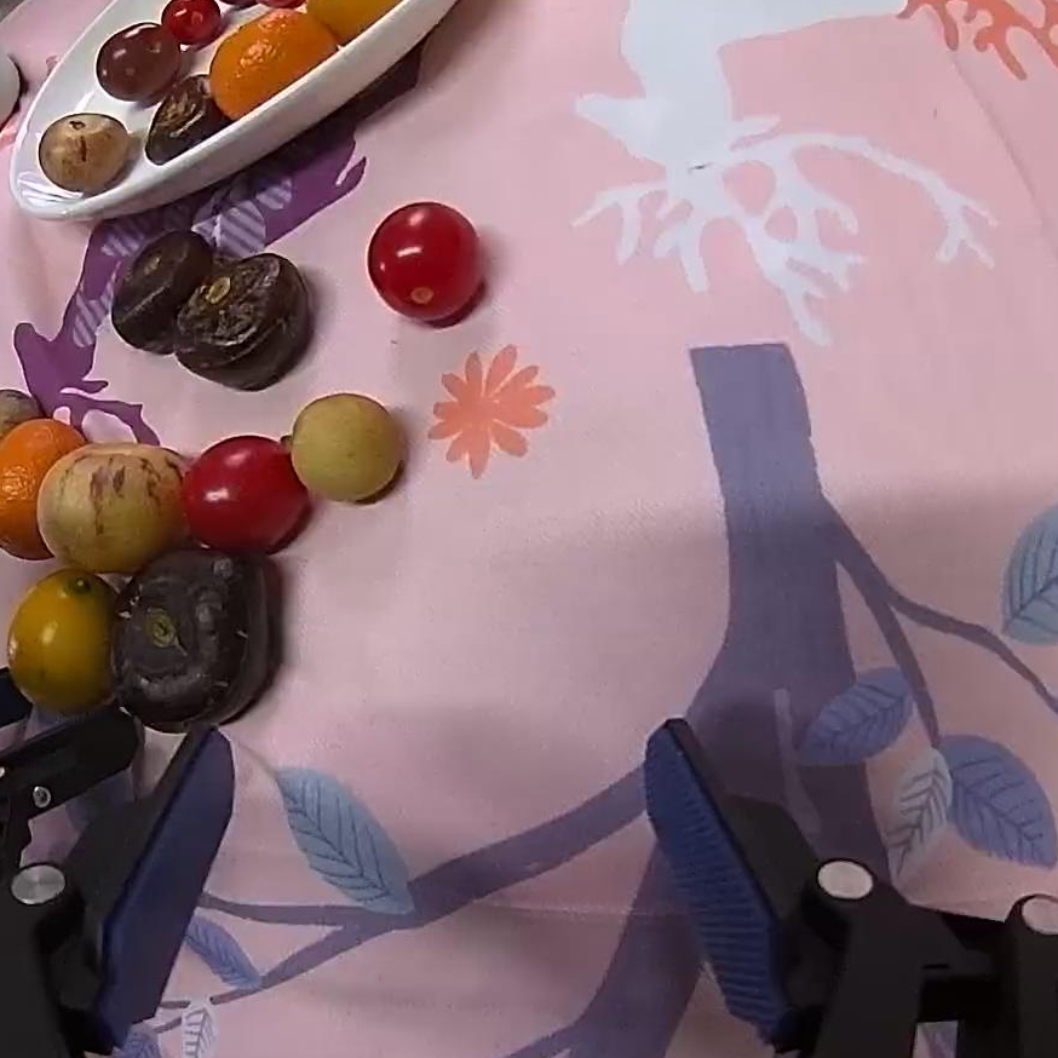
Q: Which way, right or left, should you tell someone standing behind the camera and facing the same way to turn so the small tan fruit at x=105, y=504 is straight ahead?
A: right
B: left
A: B
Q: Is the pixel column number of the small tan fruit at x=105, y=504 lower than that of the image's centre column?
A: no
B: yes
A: B
